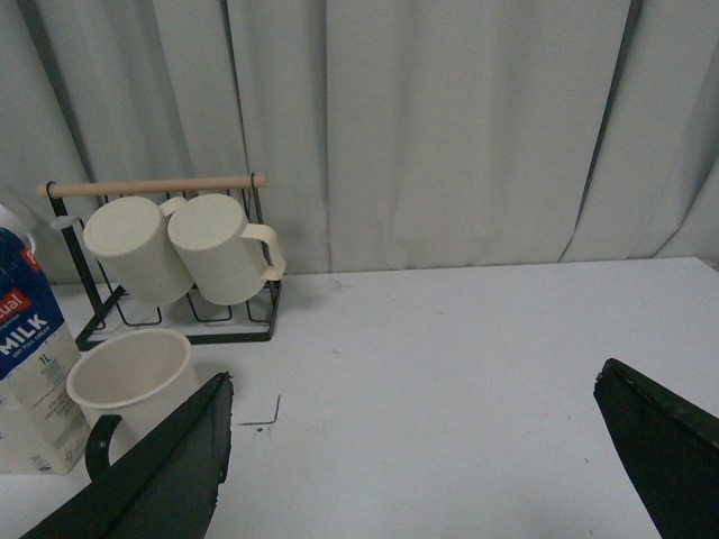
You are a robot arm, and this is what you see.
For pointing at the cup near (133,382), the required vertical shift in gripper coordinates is down.
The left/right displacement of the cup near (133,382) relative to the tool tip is 22.1 centimeters to the left.
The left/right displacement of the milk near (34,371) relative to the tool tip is 25.8 centimeters to the left.
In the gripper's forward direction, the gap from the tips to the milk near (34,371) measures 18.0 centimeters.
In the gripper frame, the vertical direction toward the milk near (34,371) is down.
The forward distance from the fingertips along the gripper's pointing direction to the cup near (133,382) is 23.2 centimeters.
